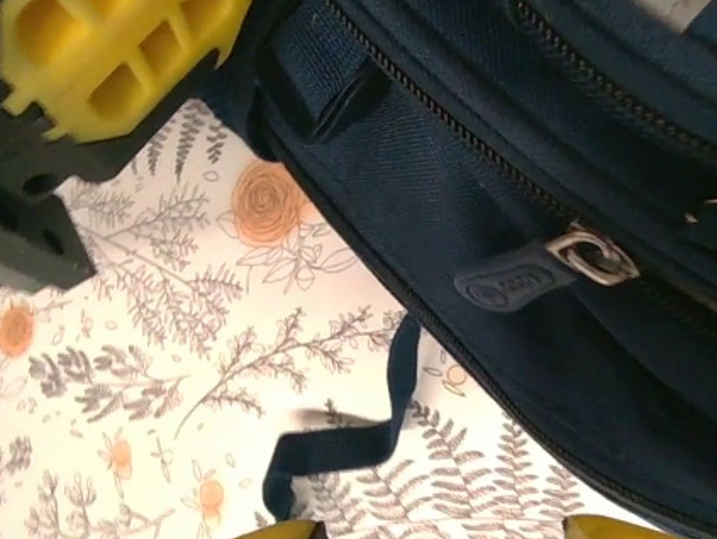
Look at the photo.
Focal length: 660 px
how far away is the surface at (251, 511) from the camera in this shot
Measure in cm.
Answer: around 27.6 cm
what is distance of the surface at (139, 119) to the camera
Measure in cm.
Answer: around 13.7 cm
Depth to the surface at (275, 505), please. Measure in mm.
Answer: around 261 mm
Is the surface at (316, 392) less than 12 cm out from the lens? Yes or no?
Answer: no
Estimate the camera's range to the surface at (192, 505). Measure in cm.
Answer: around 29.3 cm
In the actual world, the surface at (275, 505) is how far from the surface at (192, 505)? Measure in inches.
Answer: around 2.0 in
